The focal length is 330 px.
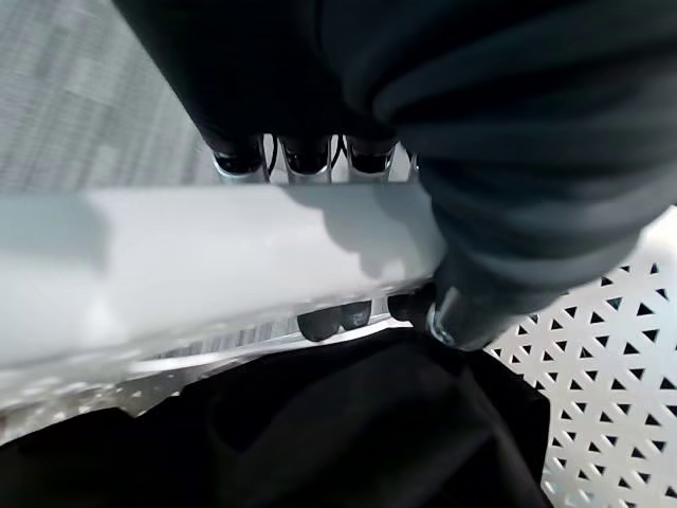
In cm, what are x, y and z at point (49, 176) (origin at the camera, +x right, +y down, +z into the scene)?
(-49.6, -16.4, 55.0)

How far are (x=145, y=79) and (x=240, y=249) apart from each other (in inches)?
31.72

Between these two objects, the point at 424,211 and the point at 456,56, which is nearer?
the point at 456,56

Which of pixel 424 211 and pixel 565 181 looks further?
pixel 424 211

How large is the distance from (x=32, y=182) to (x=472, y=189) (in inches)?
28.73

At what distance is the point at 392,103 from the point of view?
6.1cm

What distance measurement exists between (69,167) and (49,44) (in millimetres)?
247

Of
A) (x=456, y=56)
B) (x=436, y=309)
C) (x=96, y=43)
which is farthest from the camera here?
(x=96, y=43)

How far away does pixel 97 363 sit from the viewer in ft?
0.230

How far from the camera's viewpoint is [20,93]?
0.554 m

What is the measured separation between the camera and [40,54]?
0.581 metres

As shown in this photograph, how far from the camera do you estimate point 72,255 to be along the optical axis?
0.060m

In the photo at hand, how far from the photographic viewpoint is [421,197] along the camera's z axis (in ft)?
0.273

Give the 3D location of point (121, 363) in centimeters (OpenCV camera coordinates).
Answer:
(-5.0, 2.0, 7.4)

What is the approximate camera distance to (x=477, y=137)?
0.178 feet

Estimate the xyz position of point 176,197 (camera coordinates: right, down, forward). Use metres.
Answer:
(-0.036, -0.016, 0.071)

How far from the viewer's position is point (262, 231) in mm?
73

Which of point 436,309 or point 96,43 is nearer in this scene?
point 436,309

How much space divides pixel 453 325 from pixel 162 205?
0.078 metres

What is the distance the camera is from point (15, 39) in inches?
22.20

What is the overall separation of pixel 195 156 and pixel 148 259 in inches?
28.17

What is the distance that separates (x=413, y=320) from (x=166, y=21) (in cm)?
9.4

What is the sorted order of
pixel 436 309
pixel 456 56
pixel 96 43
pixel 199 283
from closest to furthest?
pixel 456 56, pixel 199 283, pixel 436 309, pixel 96 43
